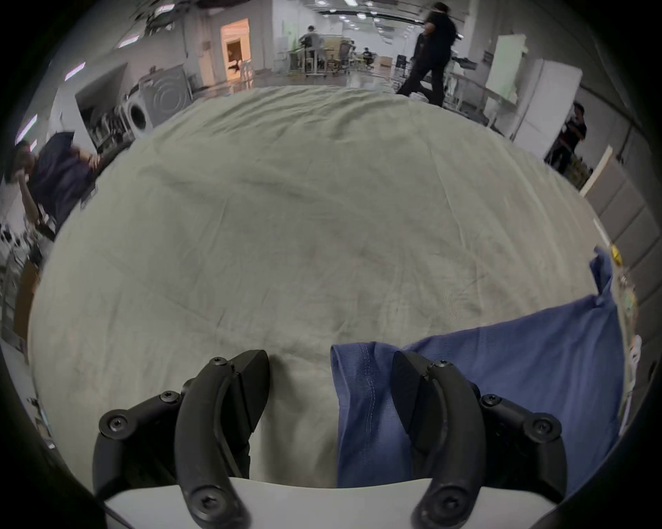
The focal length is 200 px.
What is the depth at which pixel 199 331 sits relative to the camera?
107mm

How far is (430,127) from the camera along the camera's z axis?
1.022 ft

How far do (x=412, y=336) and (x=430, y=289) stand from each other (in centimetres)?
3.7

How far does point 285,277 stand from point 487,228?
0.679 feet

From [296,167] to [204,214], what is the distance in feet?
0.351

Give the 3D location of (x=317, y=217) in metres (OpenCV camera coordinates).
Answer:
(-0.011, -0.038, 0.157)

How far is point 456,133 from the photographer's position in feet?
1.046

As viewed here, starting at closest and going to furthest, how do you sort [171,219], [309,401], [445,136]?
[309,401] → [171,219] → [445,136]

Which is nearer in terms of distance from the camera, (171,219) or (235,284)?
(235,284)

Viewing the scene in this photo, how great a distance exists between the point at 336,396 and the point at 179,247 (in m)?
0.170

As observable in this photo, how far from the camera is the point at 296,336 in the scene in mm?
110

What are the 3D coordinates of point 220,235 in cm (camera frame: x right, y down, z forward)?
(-9.2, -2.4, 14.6)

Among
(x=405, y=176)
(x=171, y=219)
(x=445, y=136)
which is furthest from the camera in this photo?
(x=445, y=136)

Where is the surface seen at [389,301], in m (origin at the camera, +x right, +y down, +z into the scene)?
(0.038, 0.024, 0.124)

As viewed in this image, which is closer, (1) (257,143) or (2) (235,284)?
(2) (235,284)

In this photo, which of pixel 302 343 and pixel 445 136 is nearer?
pixel 302 343

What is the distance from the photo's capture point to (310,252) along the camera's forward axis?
14.0cm

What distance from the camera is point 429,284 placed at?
5.16 inches

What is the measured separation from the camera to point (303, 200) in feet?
0.551

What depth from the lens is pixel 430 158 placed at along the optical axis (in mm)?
229

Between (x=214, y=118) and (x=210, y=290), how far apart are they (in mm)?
458

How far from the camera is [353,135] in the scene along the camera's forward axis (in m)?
0.247

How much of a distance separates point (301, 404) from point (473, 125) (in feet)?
2.532
